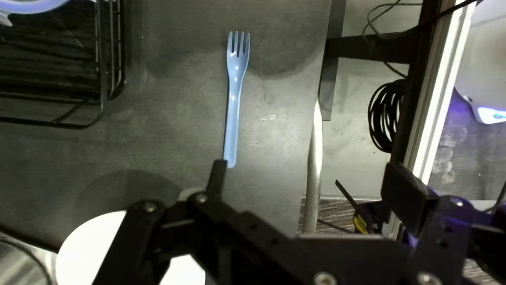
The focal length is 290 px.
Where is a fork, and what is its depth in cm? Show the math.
Location: (238, 54)
Endpoints: (229, 168), (239, 36)
Size in pixels = sqrt((239 - 229)^2 + (168 - 36)^2) = 132 px
Real size ≈ 17.0 cm
Depth = focal length * real size / size in pixels = 290 * 17.0 / 132 = 37.3 cm
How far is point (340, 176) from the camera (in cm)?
145.3
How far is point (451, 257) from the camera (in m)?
0.079
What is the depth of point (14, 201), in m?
0.397
